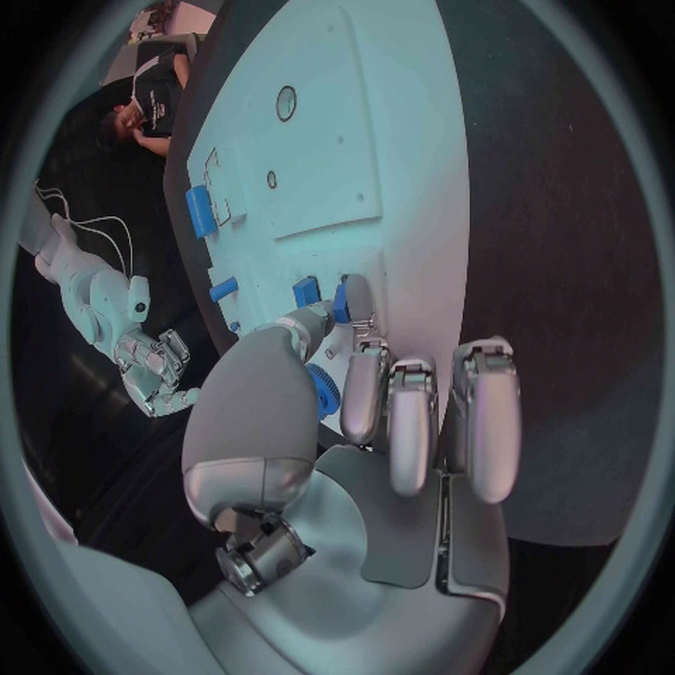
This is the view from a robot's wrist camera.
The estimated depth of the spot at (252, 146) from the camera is 5.2 in.
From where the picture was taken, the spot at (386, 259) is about 4.8 in away.
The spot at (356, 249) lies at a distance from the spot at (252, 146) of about 5.2 in.
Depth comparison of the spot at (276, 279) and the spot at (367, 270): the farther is the spot at (276, 279).
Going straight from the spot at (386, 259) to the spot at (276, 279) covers 5.0 in.
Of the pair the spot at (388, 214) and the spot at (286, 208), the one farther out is the spot at (286, 208).
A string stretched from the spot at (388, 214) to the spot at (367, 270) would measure 1.3 in.
